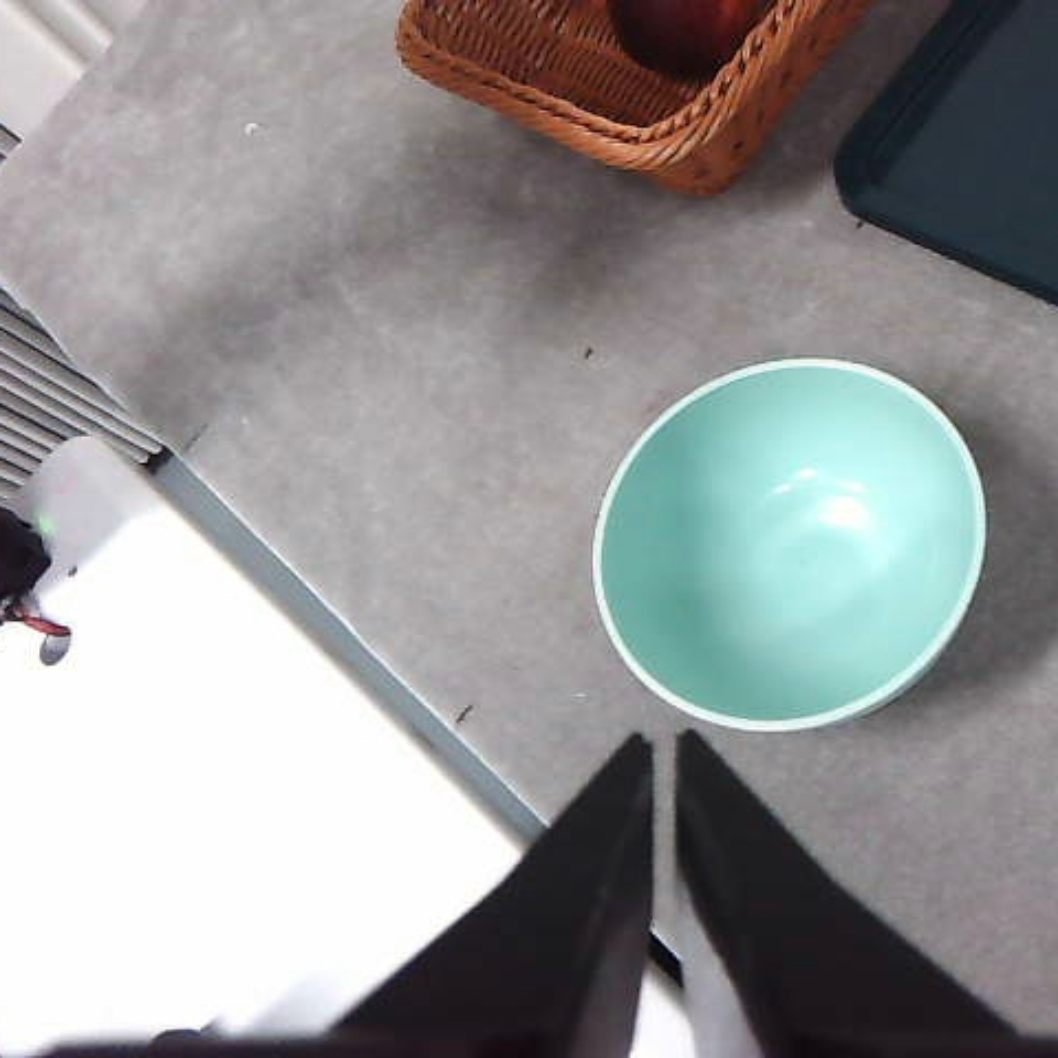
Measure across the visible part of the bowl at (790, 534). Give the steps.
True size ≈ 12.1 cm
Edge pixels: (594, 545), (984, 545)
Size in the image = 984 − 594 = 390 px
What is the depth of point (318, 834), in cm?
37.8
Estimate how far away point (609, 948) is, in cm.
8.3
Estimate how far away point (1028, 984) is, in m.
0.279
